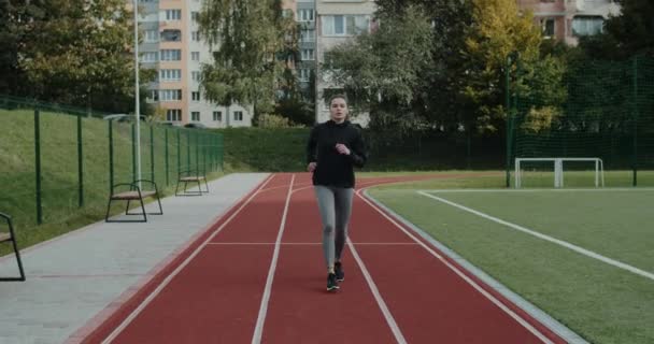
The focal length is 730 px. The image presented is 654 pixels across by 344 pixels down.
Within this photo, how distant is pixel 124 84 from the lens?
144ft

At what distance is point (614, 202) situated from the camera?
703 inches

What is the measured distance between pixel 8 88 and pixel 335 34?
2144 cm

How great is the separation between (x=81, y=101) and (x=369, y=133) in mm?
20685

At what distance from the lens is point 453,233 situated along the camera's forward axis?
1170cm

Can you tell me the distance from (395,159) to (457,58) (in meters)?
6.53

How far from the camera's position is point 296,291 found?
7.21 metres

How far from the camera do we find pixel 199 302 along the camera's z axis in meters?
6.75

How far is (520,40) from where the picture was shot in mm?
38562

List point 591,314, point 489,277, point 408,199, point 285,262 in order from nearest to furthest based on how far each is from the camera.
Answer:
1. point 591,314
2. point 489,277
3. point 285,262
4. point 408,199

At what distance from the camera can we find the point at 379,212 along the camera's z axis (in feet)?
52.7

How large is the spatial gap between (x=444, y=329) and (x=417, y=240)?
551 centimetres

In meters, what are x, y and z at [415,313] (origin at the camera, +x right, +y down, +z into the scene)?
(0.76, 1.22, 6.29)

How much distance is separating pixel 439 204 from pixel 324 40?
34.9 meters

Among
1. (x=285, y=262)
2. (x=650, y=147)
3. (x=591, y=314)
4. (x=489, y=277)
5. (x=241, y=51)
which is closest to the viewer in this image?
(x=591, y=314)

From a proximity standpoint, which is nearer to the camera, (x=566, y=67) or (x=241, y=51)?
(x=566, y=67)

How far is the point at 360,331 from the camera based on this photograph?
18.5ft

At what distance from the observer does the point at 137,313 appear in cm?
631

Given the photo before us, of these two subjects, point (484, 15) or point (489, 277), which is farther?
point (484, 15)

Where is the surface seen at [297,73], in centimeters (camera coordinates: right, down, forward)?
(-233, -777, 5775)

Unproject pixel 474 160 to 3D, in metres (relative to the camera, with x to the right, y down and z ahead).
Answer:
(8.16, -0.62, 40.34)

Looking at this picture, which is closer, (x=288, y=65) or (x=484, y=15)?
(x=484, y=15)

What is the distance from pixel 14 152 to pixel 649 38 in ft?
104
